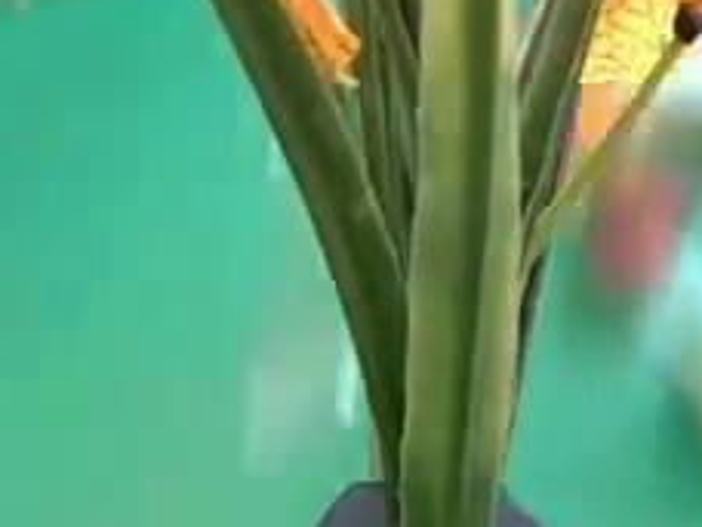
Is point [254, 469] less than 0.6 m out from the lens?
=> yes
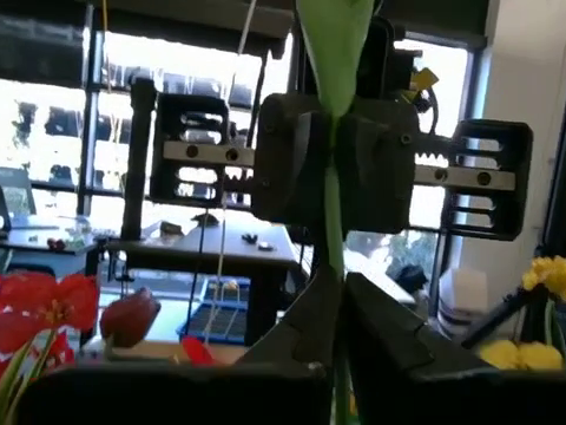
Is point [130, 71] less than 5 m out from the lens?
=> yes
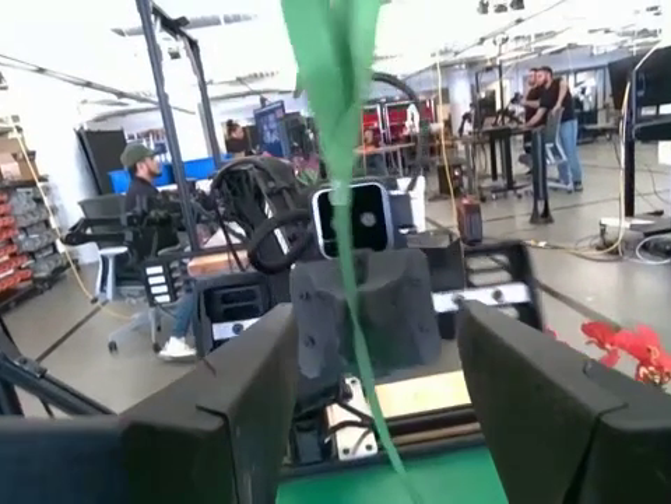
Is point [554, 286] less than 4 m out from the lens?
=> yes
